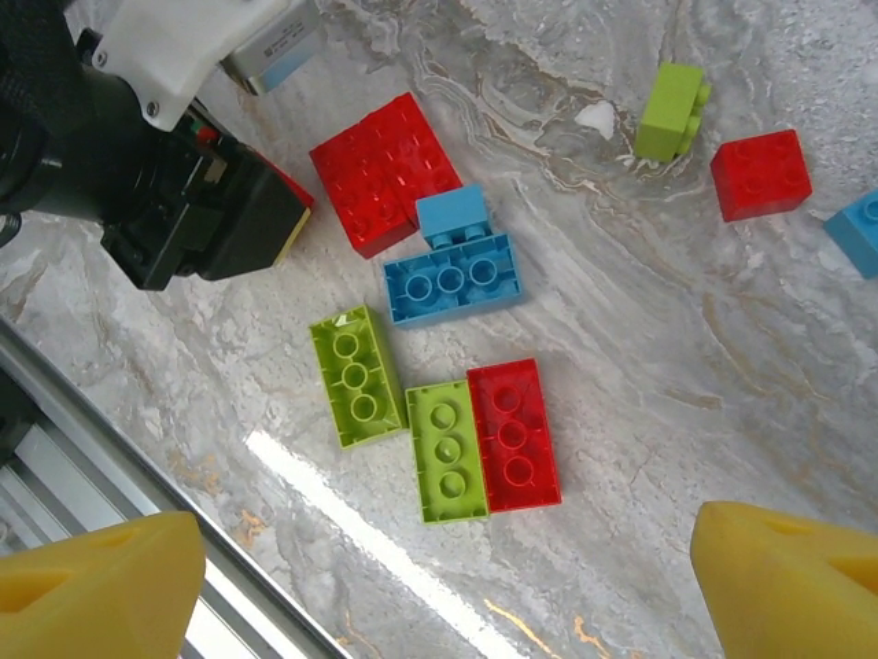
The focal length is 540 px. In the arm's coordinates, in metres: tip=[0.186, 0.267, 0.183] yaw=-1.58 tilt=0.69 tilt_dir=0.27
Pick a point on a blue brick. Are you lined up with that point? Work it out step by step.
Blue brick: at (458, 280)
Spot straight below the gripper: (521, 481)
Offset right in the image ≈ -0.026 m
Offset up in the image ≈ 0.095 m
Image right, in the arm's axes = (cos(yaw), sin(yaw)) = (cos(-1.58), sin(-1.58)) = (-0.009, -1.000)
Image up, in the arm's axes = (-sin(yaw), cos(yaw)) = (1.000, -0.009)
Move = offset right · image right + offset up · image up = -0.026 · (-0.009, -1.000) + 0.095 · (1.000, -0.009) = (0.095, 0.025) m
New position = tip + move = (0.186, 0.267) + (0.095, 0.025) = (0.281, 0.292) m
Distance to move = √(0.095² + 0.025²) = 0.098 m
Lined up (within 0.02 m)? 0.098 ≥ 0.02, so no
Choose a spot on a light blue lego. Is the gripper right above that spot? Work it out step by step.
Light blue lego: at (852, 227)
Spot straight below the gripper: (521, 481)
Offset right in the image ≈ 0.145 m
Offset up in the image ≈ 0.103 m
Image right, in the arm's axes = (cos(yaw), sin(yaw)) = (cos(-1.58), sin(-1.58)) = (-0.009, -1.000)
Image up, in the arm's axes = (-sin(yaw), cos(yaw)) = (1.000, -0.009)
Move = offset right · image right + offset up · image up = 0.145 · (-0.009, -1.000) + 0.103 · (1.000, -0.009) = (0.102, -0.146) m
New position = tip + move = (0.186, 0.267) + (0.102, -0.146) = (0.288, 0.121) m
Distance to move = √(0.102² + (-0.146)²) = 0.178 m
Lined up (within 0.02 m)? 0.178 ≥ 0.02, so no
